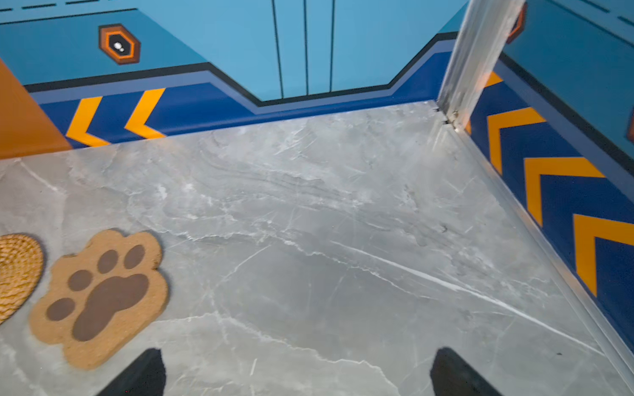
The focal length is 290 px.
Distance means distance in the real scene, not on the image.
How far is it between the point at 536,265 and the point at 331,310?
20.0 centimetres

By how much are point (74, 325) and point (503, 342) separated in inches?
14.39

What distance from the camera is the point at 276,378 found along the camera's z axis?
0.732 ft

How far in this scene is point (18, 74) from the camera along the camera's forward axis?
0.33 m

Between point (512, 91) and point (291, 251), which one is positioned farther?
point (512, 91)

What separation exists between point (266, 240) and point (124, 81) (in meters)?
0.28

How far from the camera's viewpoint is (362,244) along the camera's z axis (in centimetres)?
29.5

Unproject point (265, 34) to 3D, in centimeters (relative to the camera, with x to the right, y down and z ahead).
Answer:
(-6.6, -19.2, 35.7)

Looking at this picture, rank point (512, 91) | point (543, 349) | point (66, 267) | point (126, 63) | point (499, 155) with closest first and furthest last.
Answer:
point (543, 349) → point (66, 267) → point (126, 63) → point (512, 91) → point (499, 155)

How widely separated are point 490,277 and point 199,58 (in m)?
0.40

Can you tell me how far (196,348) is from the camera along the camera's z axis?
23.5cm

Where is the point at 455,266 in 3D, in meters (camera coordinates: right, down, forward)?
(0.131, 0.062, 0.281)

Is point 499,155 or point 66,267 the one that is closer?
point 66,267

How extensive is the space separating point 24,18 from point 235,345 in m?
0.39

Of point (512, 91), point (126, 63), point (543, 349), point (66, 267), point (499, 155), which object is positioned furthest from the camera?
point (499, 155)

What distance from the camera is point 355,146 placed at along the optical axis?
384 mm

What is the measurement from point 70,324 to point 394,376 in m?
0.28

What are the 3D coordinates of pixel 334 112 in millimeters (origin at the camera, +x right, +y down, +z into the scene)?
(26, -127, 458)

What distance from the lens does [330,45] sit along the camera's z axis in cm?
38.4

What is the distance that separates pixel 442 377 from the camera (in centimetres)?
9.1

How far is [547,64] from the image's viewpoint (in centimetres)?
33.0

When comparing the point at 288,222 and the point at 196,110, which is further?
the point at 196,110

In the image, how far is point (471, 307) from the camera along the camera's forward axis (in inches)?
10.19
